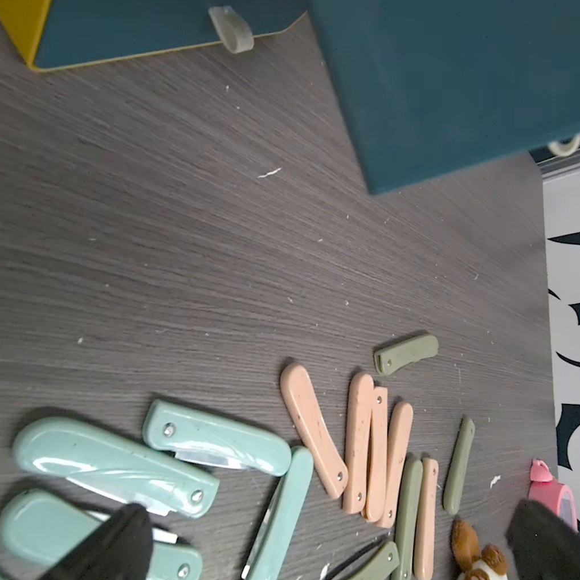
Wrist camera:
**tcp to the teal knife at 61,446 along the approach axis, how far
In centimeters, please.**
6.0

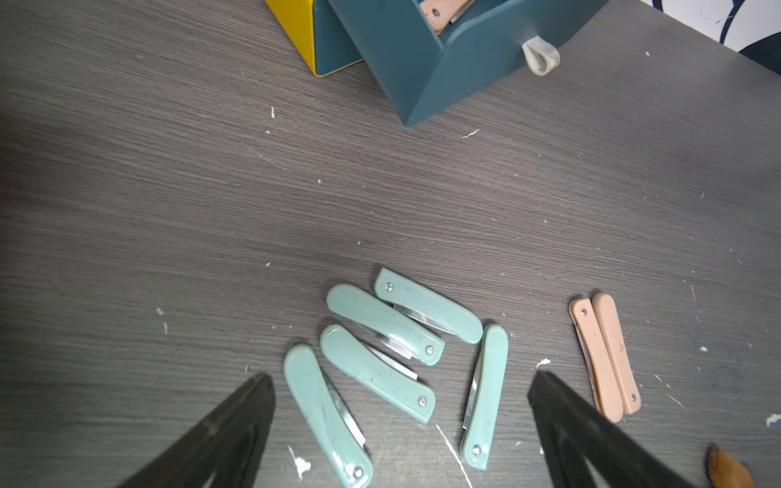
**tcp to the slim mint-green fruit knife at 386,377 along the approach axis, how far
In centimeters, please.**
7.1

